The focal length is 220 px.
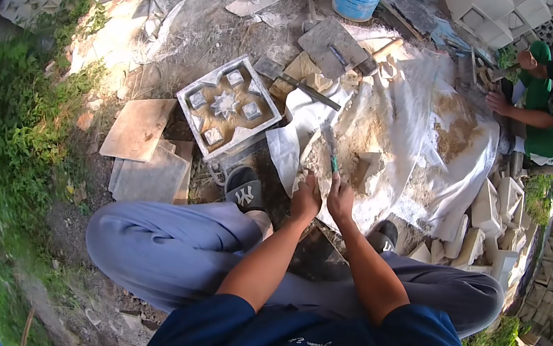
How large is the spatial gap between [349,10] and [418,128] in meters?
0.527

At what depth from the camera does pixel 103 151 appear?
0.565 meters

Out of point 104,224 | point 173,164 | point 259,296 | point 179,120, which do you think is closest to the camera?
point 104,224

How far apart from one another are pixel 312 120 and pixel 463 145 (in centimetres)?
68.2

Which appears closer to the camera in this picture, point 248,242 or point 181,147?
point 248,242

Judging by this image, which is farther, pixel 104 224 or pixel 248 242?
pixel 248 242

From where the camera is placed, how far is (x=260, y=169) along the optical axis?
0.682 m

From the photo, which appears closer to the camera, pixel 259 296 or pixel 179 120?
pixel 259 296

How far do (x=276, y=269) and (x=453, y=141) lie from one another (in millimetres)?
838

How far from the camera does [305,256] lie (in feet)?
1.767

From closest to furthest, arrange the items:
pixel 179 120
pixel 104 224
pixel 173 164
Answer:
1. pixel 104 224
2. pixel 173 164
3. pixel 179 120

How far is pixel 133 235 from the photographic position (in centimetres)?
27.1

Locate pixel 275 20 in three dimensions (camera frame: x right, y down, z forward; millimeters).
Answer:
(-9, -596, 689)

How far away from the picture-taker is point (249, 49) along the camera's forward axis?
69.0cm

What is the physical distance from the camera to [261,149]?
67.4cm

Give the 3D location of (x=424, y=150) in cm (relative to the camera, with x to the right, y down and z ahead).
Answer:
(54.2, -8.2, 65.2)

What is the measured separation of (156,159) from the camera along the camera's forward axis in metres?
0.616

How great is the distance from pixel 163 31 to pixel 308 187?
0.859 m

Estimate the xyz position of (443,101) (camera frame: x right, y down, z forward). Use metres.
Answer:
(0.690, -0.302, 0.662)

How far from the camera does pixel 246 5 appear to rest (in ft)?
2.286

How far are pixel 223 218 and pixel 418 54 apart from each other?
3.143ft

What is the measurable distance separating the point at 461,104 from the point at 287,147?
83.7cm

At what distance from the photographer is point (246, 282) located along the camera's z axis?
324 mm
